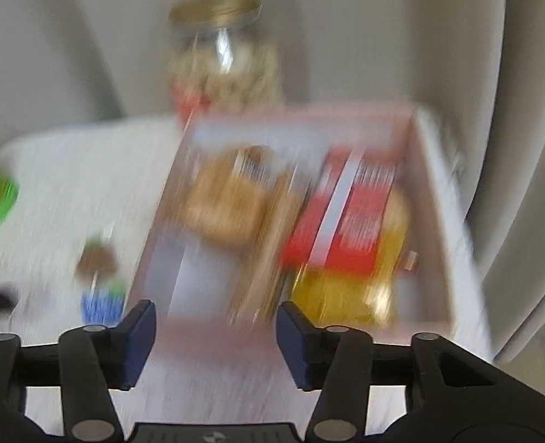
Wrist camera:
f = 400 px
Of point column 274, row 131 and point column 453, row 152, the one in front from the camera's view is point column 274, row 131.
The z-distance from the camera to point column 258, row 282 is 11.0 in.
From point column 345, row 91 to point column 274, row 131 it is 5.1 in.
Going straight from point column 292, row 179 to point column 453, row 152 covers 8.1 in.
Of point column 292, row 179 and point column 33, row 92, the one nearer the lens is point column 292, row 179.
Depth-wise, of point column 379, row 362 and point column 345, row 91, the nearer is point column 379, row 362.
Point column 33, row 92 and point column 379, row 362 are 20.3 in apart.
